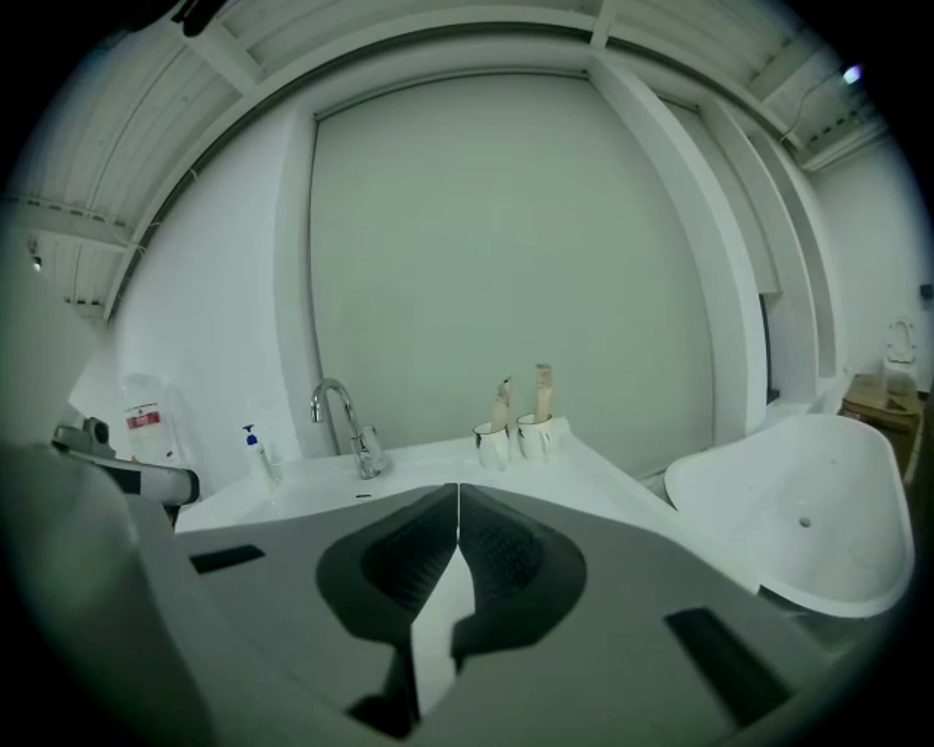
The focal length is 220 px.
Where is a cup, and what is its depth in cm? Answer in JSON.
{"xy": [536, 436], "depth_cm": 44.1}
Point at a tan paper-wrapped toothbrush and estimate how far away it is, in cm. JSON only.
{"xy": [543, 372], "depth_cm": 47.4}
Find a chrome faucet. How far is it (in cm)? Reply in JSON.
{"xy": [368, 453], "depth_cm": 47.5}
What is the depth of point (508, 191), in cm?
63.4
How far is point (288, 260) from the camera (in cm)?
59.8
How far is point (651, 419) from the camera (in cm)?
65.1
